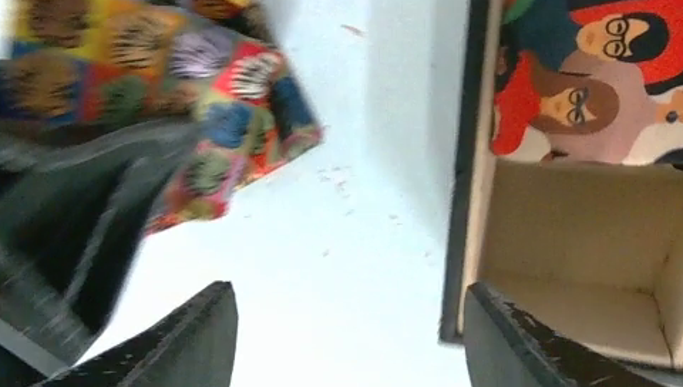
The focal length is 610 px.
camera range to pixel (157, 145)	0.18 m.
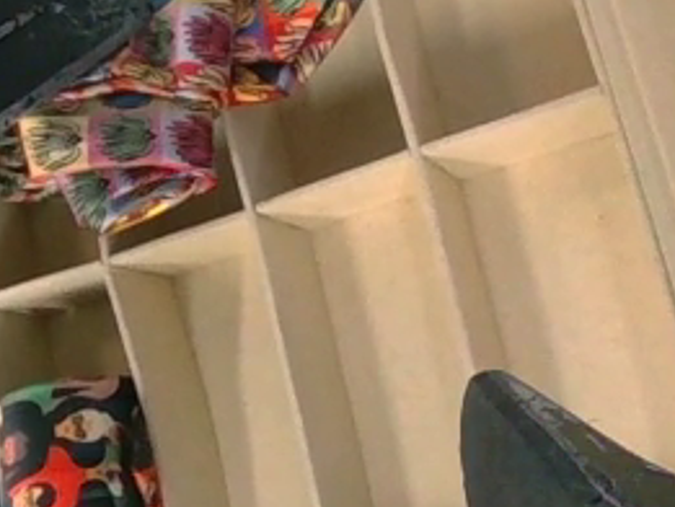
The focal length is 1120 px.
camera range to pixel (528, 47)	0.39 m.
